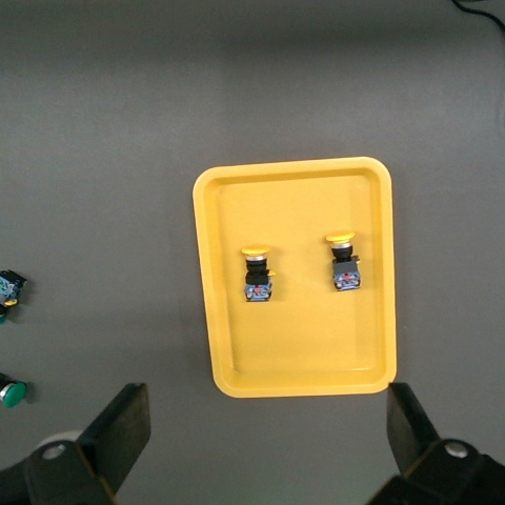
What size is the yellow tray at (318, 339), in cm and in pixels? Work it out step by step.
True size ≈ 33.4 cm
Edges: (291, 162), (301, 395)
Size in pixels = √((301 - 291)² + (395 - 162)²) = 233 px
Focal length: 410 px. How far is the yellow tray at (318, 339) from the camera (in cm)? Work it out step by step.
Distance from the camera = focal length × true size / size in pixels = 410 × 33.4 / 233 = 58.8 cm
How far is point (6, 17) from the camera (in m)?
0.557
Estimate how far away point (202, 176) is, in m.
0.546
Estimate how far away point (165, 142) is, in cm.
57.2
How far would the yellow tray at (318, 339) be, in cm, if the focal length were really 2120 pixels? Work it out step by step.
Distance from the camera = focal length × true size / size in pixels = 2120 × 33.4 / 233 = 303.9 cm
